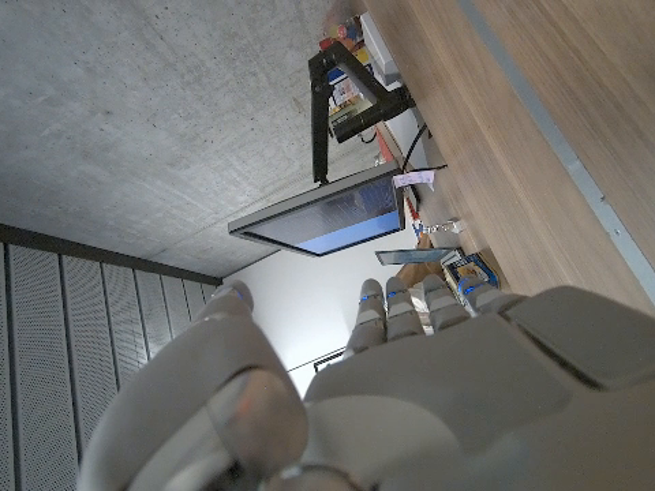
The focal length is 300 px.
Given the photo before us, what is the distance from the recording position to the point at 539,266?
0.348 metres

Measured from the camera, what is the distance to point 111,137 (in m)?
1.162

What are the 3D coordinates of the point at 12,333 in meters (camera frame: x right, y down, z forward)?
(-1.205, 0.313, 1.176)

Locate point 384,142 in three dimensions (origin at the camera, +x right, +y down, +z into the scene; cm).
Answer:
(24.8, -40.9, 133.0)

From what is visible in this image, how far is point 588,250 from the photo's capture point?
0.829 ft

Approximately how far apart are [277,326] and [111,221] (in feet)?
4.141

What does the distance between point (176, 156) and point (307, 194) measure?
1.006 m

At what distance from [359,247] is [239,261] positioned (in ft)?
3.178

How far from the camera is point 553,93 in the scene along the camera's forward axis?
22.7cm

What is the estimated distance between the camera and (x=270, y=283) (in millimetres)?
2453

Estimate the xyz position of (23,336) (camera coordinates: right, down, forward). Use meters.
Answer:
(-1.189, 0.329, 1.201)

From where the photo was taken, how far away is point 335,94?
102.7cm

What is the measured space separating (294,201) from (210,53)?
734mm

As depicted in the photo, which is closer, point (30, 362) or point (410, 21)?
point (410, 21)

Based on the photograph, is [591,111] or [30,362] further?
[30,362]

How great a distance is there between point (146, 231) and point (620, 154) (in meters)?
1.926

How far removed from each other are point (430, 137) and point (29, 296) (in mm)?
1639

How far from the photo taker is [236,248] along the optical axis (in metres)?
2.258

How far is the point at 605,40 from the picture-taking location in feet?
0.572

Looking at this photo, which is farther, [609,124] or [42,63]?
[42,63]

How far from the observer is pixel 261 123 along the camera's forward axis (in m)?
1.366

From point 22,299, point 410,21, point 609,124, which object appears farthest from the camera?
point 22,299

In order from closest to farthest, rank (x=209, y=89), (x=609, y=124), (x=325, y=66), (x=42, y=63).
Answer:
(x=609, y=124), (x=325, y=66), (x=42, y=63), (x=209, y=89)
